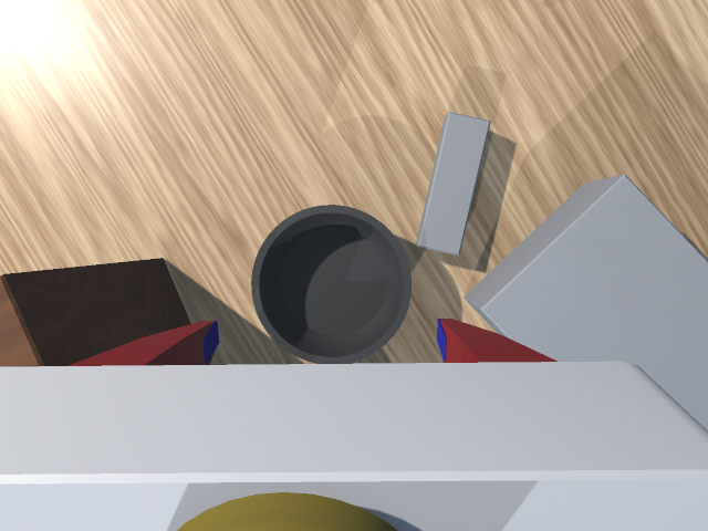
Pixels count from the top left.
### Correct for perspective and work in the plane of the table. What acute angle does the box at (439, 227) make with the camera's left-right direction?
around 78 degrees

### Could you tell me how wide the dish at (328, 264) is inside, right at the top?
around 6 cm

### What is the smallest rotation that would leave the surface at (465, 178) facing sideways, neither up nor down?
around 90 degrees

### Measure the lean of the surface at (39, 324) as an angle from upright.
around 0 degrees

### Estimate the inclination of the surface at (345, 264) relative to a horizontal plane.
around 0 degrees

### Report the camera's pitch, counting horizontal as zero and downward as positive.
around 86 degrees

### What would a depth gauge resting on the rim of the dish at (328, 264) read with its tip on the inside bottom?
around 2 cm

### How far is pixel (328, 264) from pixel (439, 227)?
around 5 cm

